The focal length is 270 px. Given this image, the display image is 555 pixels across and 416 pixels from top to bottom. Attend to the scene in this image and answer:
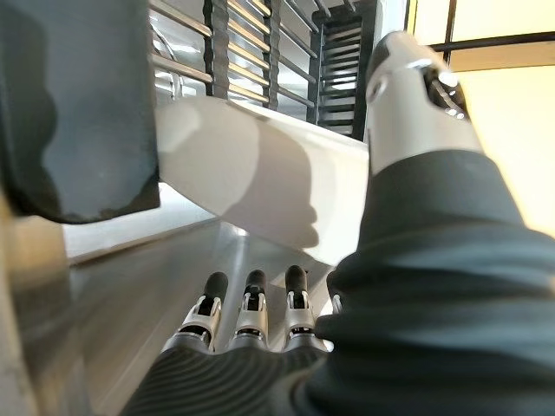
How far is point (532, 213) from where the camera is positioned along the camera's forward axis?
1.313ft

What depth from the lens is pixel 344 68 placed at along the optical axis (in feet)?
1.158

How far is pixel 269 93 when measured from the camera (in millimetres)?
276

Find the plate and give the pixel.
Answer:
[260, 186]
